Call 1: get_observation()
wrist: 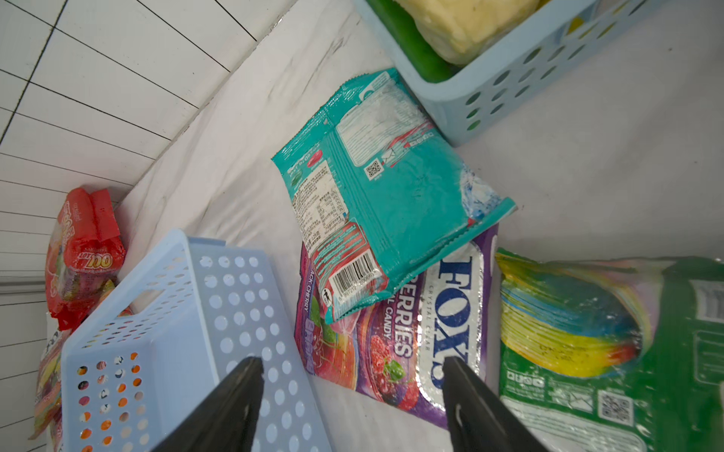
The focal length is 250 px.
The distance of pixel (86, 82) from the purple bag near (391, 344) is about 45 cm.
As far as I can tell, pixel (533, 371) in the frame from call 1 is 14 cm from the camera.
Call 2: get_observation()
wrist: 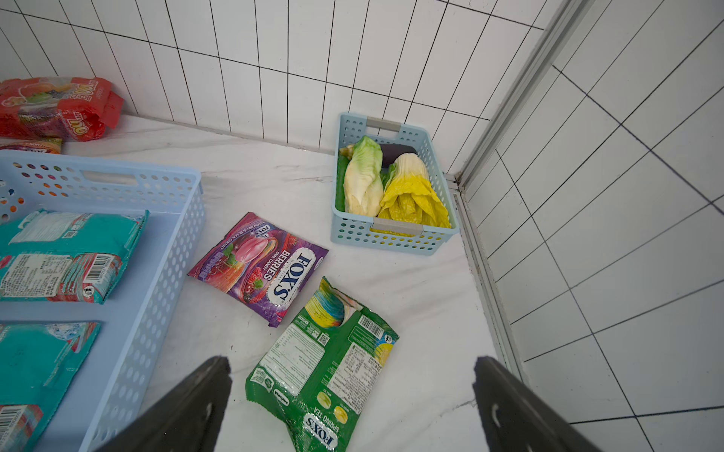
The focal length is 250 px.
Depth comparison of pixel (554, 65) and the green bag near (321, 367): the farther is pixel (554, 65).
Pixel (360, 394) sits 31 cm from the camera.
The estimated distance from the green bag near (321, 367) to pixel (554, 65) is 60 cm.
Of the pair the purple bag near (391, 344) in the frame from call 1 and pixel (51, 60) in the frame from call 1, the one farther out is pixel (51, 60) in the frame from call 1.
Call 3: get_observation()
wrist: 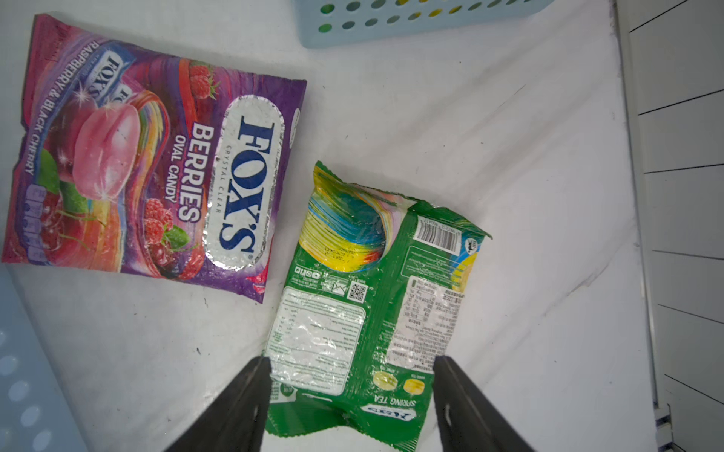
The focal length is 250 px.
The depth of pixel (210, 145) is 15 cm.
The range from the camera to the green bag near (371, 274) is 17 cm.
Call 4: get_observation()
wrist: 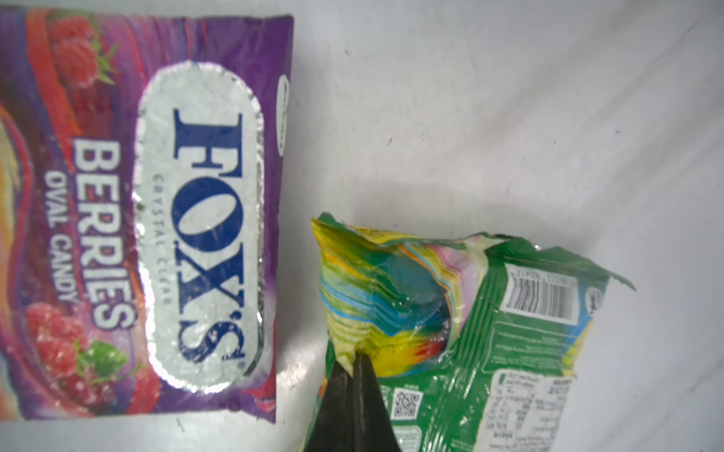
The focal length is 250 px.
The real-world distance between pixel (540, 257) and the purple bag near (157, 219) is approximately 14 cm.
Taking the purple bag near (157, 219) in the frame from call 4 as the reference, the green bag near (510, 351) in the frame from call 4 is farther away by 3 cm.
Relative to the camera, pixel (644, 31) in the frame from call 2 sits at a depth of 32 cm.
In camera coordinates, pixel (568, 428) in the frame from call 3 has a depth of 23 cm.
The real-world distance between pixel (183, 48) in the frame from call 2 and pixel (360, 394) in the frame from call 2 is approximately 64 cm.
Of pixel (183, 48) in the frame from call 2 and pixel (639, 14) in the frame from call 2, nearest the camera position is pixel (639, 14) in the frame from call 2.
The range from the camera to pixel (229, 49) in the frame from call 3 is 17 cm.
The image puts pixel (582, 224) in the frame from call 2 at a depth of 36 cm.
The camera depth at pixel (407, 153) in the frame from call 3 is 19 cm.
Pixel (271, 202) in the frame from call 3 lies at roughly 15 cm from the camera.
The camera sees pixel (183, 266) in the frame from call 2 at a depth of 35 cm.
